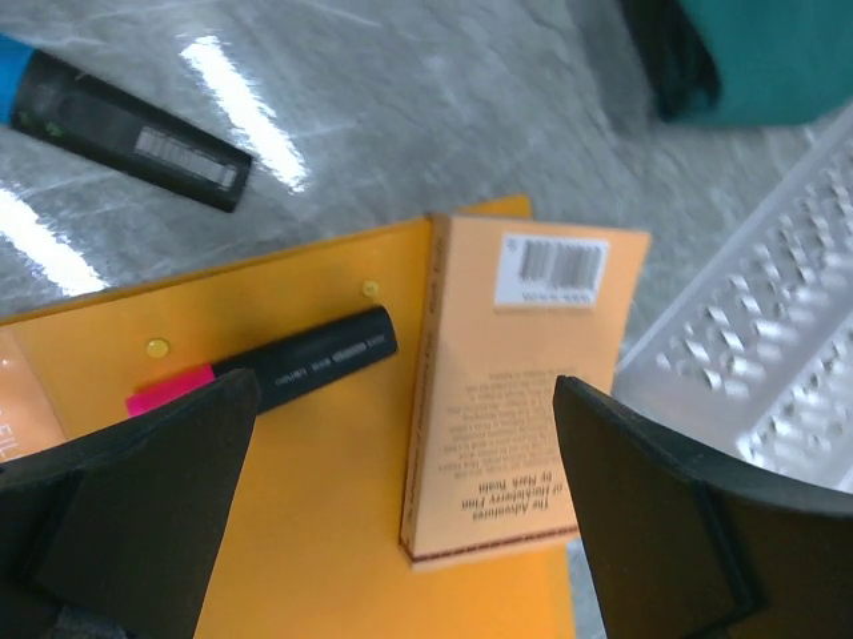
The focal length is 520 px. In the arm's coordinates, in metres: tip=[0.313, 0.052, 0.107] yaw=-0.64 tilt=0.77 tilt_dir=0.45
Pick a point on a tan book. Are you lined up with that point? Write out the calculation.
Tan book: at (528, 298)
Spot straight below the gripper: (339, 330)
Offset right in the image ≈ 0.085 m
Offset up in the image ≈ 0.010 m
Image right, in the arm's axes = (cos(yaw), sin(yaw)) = (cos(-0.64), sin(-0.64)) = (0.802, -0.597)
Image up, in the arm's axes = (-sin(yaw), cos(yaw)) = (0.597, 0.802)
Move = offset right × image right + offset up × image up = 0.085 × (0.802, -0.597) + 0.010 × (0.597, 0.802) = (0.074, -0.043) m
New position = tip + move = (0.313, 0.052) + (0.074, -0.043) = (0.387, 0.009) m
Length of the move = √(0.074² + (-0.043)²) = 0.086 m
Lined up (within 0.02 m)? 0.086 ≥ 0.02, so no
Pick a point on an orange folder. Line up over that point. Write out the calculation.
Orange folder: at (312, 565)
Spot straight below the gripper: (339, 330)
Offset right in the image ≈ -0.013 m
Offset up in the image ≈ -0.123 m
Image right, in the arm's axes = (cos(yaw), sin(yaw)) = (cos(-0.64), sin(-0.64)) = (0.802, -0.597)
Image up, in the arm's axes = (-sin(yaw), cos(yaw)) = (0.597, 0.802)
Move = offset right × image right + offset up × image up = -0.013 × (0.802, -0.597) + (-0.123) × (0.597, 0.802) = (-0.084, -0.091) m
New position = tip + move = (0.313, 0.052) + (-0.084, -0.091) = (0.229, -0.039) m
Length of the move = √((-0.084)² + (-0.091)²) = 0.124 m
Lined up before the move (within 0.02 m)? 0.124 ≥ 0.02, so no
